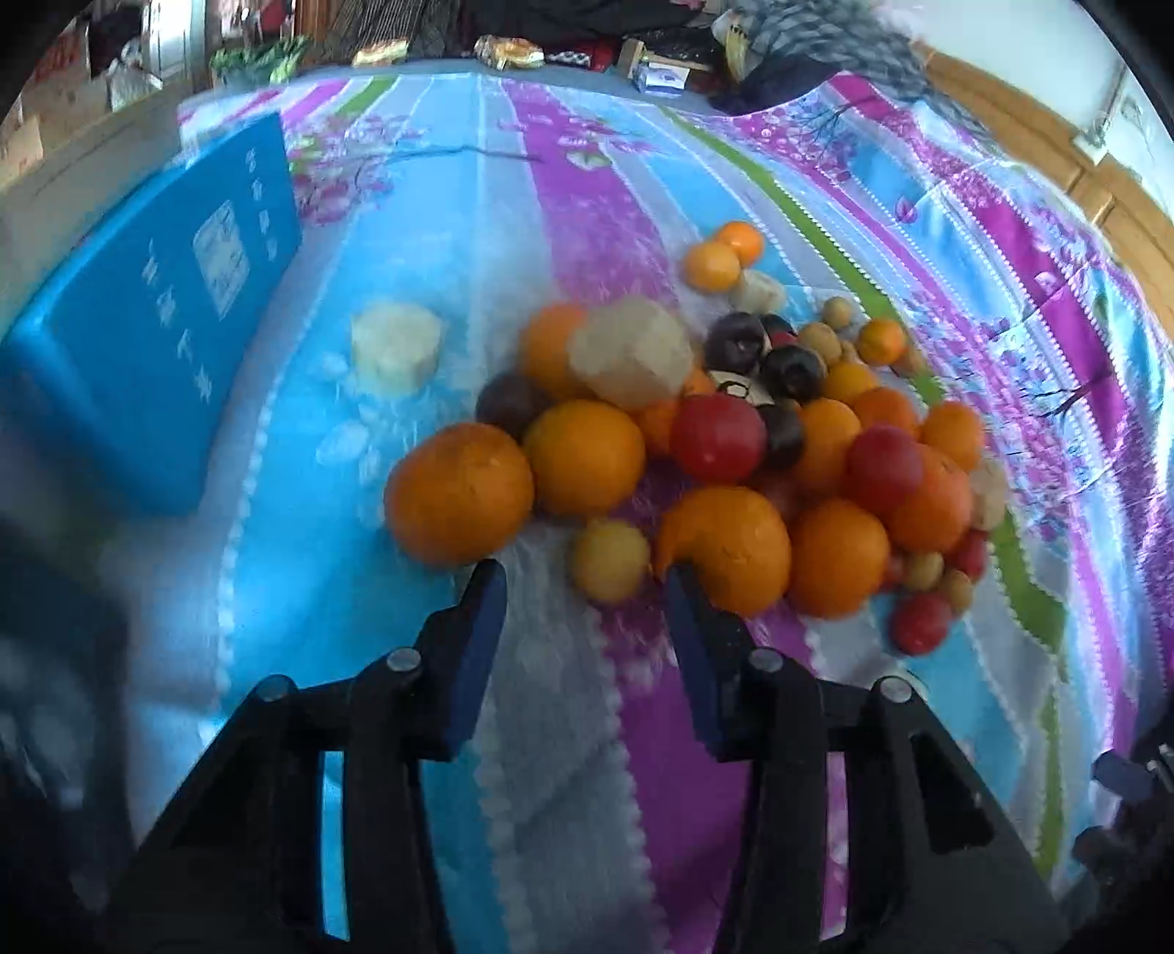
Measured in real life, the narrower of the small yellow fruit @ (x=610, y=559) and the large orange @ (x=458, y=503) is the small yellow fruit.
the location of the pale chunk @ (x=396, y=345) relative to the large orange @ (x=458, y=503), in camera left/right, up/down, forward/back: 0.033 meters to the left, 0.049 meters up and 0.037 meters forward
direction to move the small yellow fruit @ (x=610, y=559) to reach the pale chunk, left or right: left
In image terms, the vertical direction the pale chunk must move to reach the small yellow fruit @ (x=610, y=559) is down.
